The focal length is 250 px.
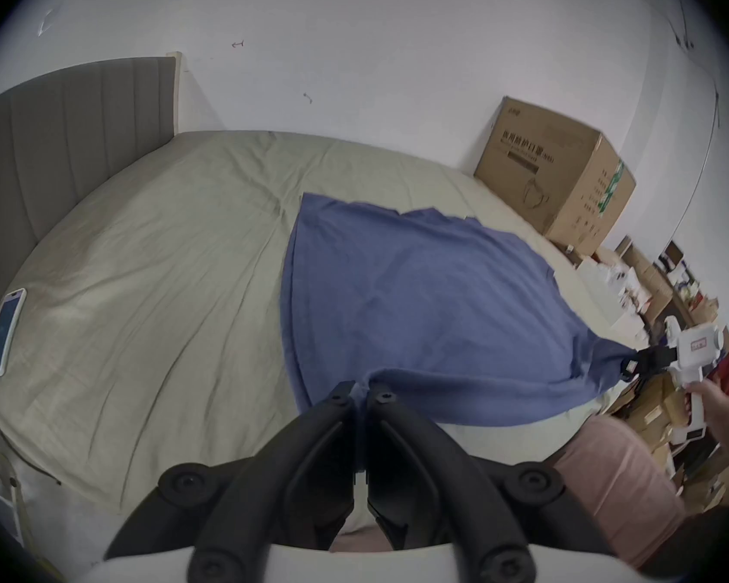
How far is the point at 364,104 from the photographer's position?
0.860m

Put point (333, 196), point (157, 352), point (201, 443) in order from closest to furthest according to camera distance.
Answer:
point (201, 443) → point (157, 352) → point (333, 196)

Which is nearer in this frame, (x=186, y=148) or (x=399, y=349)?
(x=399, y=349)

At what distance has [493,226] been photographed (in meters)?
0.648

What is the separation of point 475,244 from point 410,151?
2.674 ft

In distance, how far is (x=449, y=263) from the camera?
42.1 centimetres

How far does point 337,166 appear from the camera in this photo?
0.655 m

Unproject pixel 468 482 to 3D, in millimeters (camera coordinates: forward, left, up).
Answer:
(46, -26, -48)

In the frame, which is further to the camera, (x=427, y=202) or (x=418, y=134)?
(x=418, y=134)

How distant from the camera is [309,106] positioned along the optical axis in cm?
82.5

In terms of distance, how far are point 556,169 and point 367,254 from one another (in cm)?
91.0

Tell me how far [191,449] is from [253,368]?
0.336ft

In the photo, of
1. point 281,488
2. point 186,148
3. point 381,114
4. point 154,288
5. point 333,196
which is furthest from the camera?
point 381,114

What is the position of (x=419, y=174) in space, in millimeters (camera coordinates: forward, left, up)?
(804, -199, 418)

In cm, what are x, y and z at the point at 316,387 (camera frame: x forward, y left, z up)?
(22.2, 4.6, -9.2)

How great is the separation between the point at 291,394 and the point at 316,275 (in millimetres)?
163

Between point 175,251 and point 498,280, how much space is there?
1.820 feet

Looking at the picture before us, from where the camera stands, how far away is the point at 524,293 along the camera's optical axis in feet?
1.357

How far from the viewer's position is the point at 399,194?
604 millimetres

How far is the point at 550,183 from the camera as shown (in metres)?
0.728

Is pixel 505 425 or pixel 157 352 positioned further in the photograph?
pixel 505 425

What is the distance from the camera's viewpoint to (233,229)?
347mm

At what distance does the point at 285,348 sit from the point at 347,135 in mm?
1039
